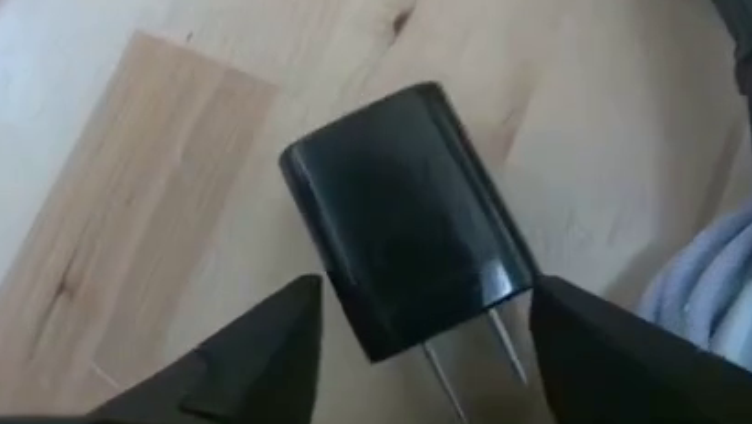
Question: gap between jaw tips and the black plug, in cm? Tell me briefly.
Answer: 1.6 centimetres in a straight line.

